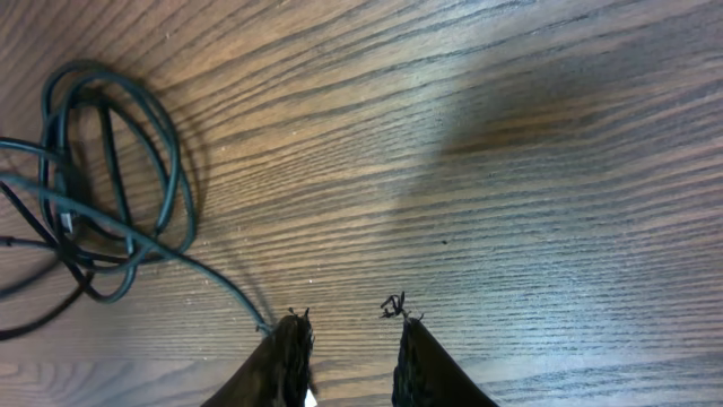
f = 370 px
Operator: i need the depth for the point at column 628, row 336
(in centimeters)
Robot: 13.3 centimeters.
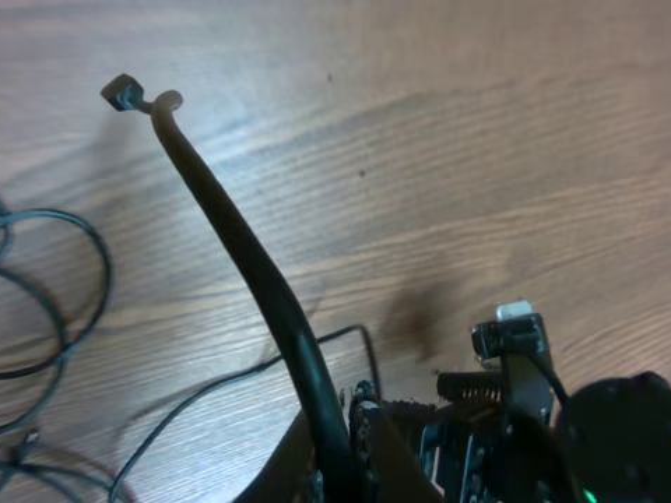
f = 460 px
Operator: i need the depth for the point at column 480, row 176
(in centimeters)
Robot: 42.9 centimeters.
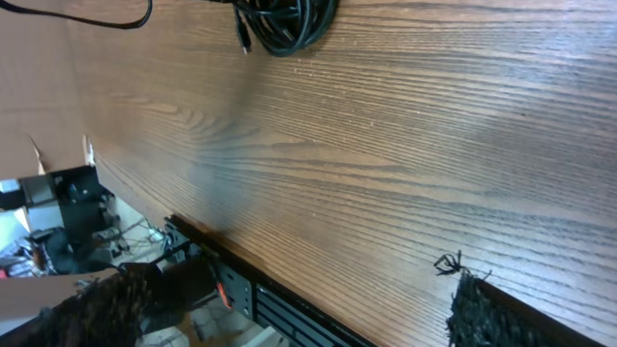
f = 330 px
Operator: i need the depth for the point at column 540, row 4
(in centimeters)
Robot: 19.5 centimeters.
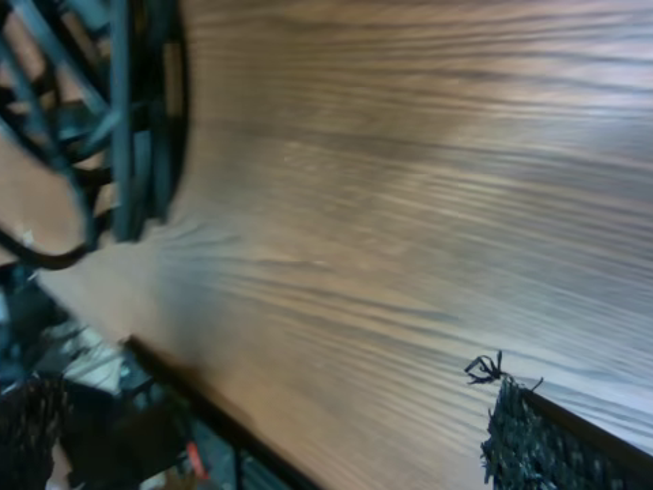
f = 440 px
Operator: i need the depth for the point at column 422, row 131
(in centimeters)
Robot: 23.2 centimeters.
